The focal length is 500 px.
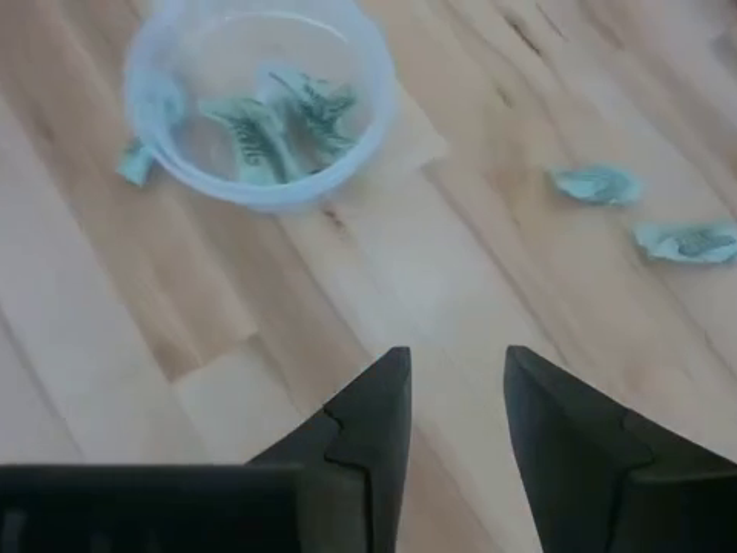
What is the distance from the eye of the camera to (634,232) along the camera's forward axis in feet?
0.82

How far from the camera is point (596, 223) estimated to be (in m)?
0.25

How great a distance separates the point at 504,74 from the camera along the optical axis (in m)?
0.27

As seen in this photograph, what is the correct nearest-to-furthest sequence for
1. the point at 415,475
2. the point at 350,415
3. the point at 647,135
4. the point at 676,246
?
the point at 350,415, the point at 415,475, the point at 676,246, the point at 647,135

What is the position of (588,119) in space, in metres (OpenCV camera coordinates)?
(0.123, -0.088, 0.268)

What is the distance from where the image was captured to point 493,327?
237 mm

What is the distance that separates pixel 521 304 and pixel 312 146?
4.99 inches

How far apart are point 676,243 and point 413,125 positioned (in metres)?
0.15

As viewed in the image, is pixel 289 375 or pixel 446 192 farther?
pixel 446 192

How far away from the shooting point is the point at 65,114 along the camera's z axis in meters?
0.26

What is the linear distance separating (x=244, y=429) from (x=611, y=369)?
6.85 inches

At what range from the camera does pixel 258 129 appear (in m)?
0.24

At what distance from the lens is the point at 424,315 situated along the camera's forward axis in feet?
0.78

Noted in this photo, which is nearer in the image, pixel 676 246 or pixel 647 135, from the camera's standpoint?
pixel 676 246

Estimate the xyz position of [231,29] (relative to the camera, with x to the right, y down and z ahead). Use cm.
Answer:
(-6.3, -11.4, 23.7)

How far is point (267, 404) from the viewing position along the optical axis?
22.5 cm

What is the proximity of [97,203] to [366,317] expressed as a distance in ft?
0.45
